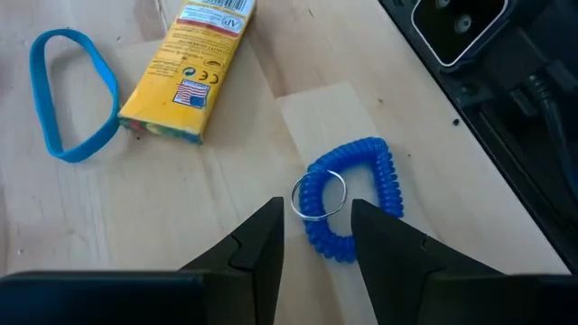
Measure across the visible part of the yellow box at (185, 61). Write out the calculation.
Physical size ~ 3.6 cm
Edge pixels: (157, 50), (225, 77)
Size in pixels = sqrt((225 - 157)**2 + (77 - 50)**2) = 73 px
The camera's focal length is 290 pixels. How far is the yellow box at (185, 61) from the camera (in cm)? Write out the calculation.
Distance = focal length * physical size / size in pixels = 290 * 3.6 / 73 = 14.3 cm
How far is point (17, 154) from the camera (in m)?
0.126
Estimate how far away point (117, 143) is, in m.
0.133
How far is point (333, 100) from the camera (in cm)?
15.6
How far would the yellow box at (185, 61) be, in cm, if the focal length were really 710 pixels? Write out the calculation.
Distance = focal length * physical size / size in pixels = 710 * 3.6 / 73 = 35.0 cm
